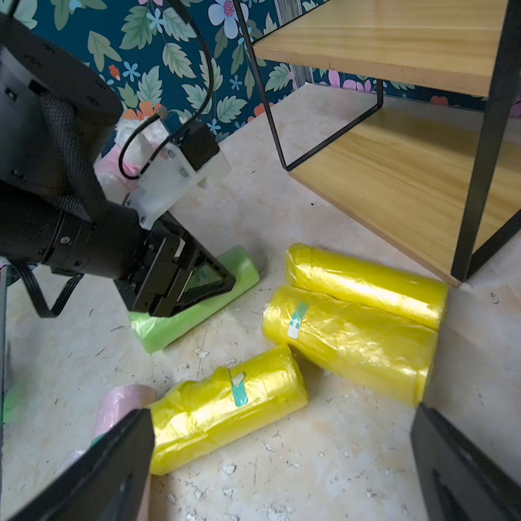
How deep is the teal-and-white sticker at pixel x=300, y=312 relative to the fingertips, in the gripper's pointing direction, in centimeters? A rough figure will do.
Something like 14 centimeters.
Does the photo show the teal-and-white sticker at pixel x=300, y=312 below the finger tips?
No.
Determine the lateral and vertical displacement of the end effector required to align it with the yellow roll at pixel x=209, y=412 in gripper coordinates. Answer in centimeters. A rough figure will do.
Aligning the claw with the yellow roll at pixel x=209, y=412 in the gripper's frame takes 5 centimeters left and 11 centimeters down.
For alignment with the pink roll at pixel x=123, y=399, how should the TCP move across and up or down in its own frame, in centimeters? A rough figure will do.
The in-plane displacement from the gripper axis to the pink roll at pixel x=123, y=399 amounts to 13 centimeters left and 13 centimeters down.
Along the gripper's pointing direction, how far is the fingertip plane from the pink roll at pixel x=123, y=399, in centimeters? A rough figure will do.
The pink roll at pixel x=123, y=399 is 11 centimeters ahead.
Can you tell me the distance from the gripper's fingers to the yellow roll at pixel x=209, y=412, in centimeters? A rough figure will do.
Approximately 15 centimeters.
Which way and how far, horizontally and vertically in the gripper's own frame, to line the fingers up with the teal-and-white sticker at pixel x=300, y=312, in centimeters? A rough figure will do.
Move the gripper 2 centimeters right and 6 centimeters down.
